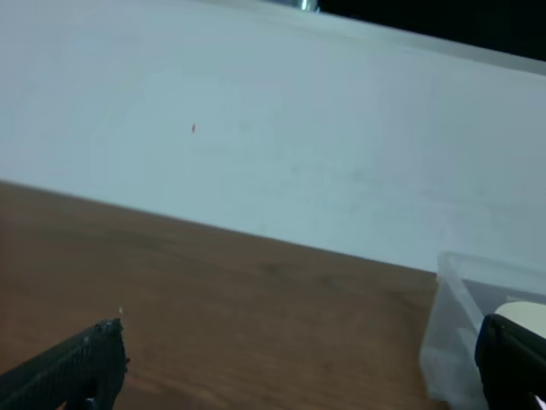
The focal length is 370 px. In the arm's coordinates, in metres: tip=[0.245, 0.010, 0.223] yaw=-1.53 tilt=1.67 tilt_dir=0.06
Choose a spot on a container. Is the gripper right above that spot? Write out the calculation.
Container: at (481, 284)
Where the gripper would land: below the image
Gap right in the image ≈ 0.256 m
Gap up in the image ≈ 0.298 m
Image right, in the arm's axes = (cos(yaw), sin(yaw)) = (cos(-1.53), sin(-1.53)) = (0.041, -0.999)
Image up, in the arm's axes = (-sin(yaw), cos(yaw)) = (0.999, 0.041)
Move = gap right × image right + gap up × image up = 0.256 × (0.041, -0.999) + 0.298 × (0.999, 0.041) = (0.308, -0.244) m
Target = tip + move = (0.245, 0.010) + (0.308, -0.244) = (0.553, -0.234) m
Length of the move = √(0.308² + (-0.244)²) = 0.393 m
Lined up (within 0.02 m)? 0.393 ≥ 0.02, so no
